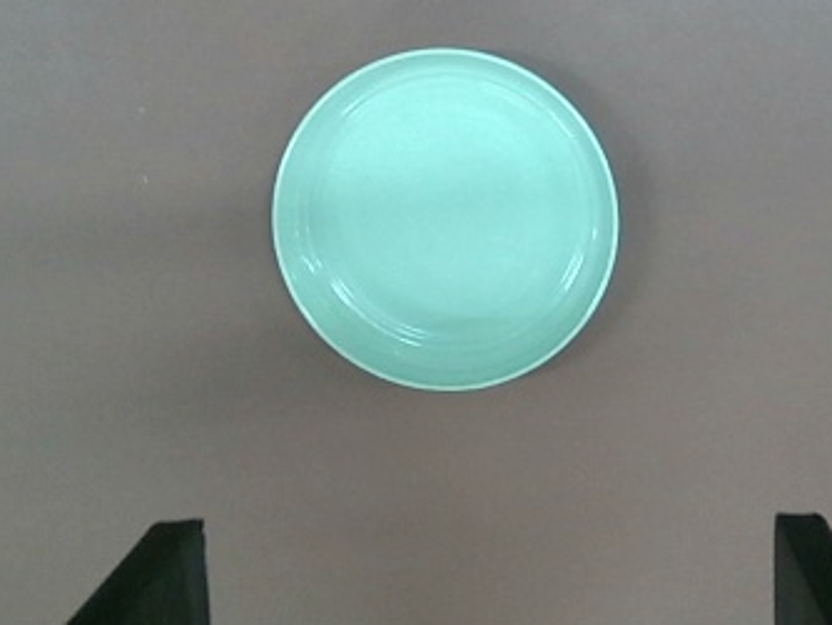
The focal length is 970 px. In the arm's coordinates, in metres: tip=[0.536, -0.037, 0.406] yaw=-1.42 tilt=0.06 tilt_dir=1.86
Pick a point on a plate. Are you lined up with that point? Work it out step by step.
Plate: pixel (444, 210)
Where the gripper would land: (569, 199)
Gap right in the image: about -0.074 m
Gap up in the image: about -0.007 m
Image right, in the arm's axes = (cos(yaw), sin(yaw)) = (cos(-1.42), sin(-1.42)) = (0.150, -0.989)
Image up, in the arm's axes = (-sin(yaw), cos(yaw)) = (0.989, 0.150)
Move = gap right * image right + gap up * image up = -0.074 * (0.150, -0.989) + (-0.007) * (0.989, 0.150) = (-0.018, 0.072) m
Target = tip + move = (0.536, -0.037) + (-0.018, 0.072) = (0.518, 0.035) m
Length of the move = sqrt((-0.018)^2 + 0.072^2) = 0.074 m
Lined up (within 0.02 m)? 0.074 >= 0.02, so no
